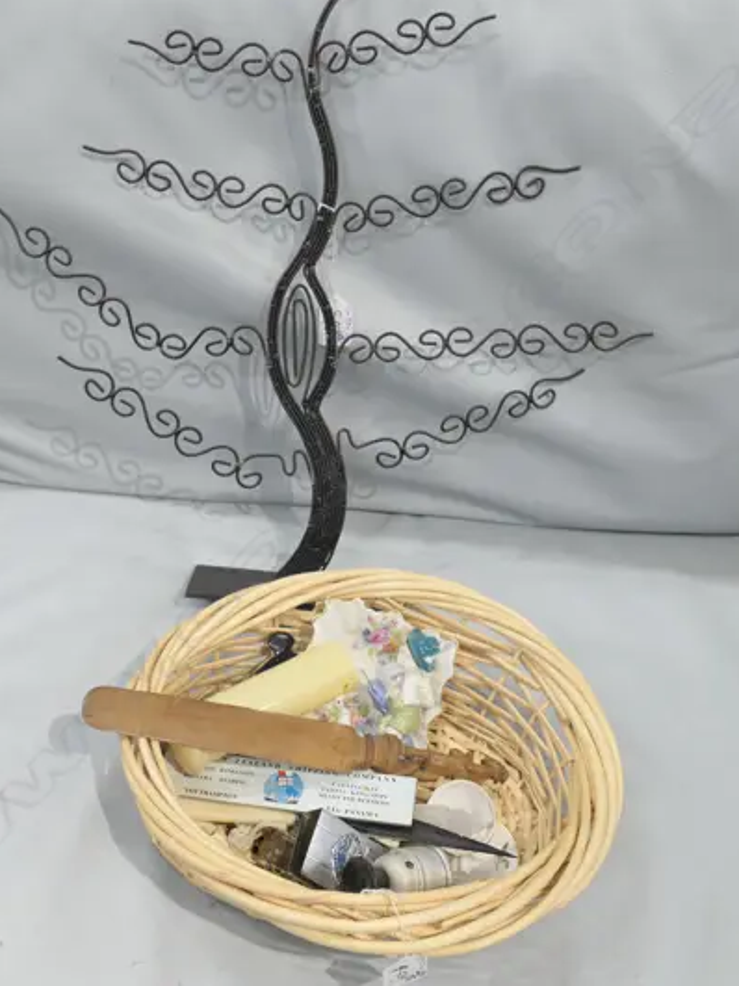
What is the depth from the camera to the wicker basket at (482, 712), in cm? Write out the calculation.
Edge pixels: (120, 756), (621, 759)
Physical size across the view ≈ 33.2 cm
Size in the image = sqrt((621 - 120)^2 + (759 - 756)^2) = 501 px
Focal length ≈ 1260 px
Distance = focal length * physical size / size in the image = 1260 * 33.2 / 501 = 83.5 cm
